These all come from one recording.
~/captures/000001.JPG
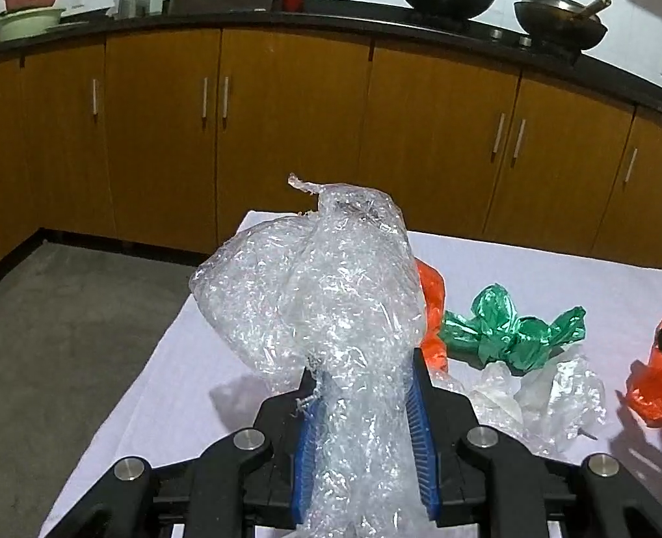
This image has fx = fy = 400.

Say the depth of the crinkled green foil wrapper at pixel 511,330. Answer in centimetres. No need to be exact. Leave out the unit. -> 27
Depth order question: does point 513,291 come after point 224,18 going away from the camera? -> no
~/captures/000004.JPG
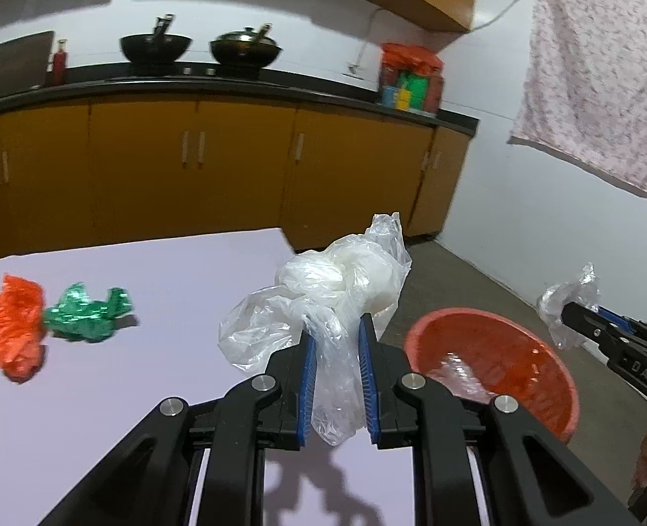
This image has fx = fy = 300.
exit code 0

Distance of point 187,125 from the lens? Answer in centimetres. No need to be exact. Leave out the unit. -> 86
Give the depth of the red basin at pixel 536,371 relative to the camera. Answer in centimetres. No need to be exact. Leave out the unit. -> 38
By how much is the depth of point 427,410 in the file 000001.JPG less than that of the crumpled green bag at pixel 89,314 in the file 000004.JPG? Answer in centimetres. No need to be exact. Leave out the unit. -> 16
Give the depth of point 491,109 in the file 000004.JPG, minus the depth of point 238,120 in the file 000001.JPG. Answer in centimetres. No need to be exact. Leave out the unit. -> 44
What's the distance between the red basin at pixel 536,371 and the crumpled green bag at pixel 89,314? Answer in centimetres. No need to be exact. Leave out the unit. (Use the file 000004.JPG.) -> 62
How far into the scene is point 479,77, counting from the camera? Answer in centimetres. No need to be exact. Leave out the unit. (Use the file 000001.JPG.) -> 86
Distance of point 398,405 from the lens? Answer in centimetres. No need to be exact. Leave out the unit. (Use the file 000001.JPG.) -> 11
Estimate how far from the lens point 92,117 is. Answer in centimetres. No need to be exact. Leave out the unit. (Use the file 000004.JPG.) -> 67
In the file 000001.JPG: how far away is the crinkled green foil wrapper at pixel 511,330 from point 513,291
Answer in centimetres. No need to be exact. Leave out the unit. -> 12
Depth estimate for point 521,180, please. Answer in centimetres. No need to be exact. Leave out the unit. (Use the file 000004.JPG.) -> 136
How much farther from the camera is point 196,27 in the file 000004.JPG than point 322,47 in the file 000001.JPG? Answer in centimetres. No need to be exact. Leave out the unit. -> 18
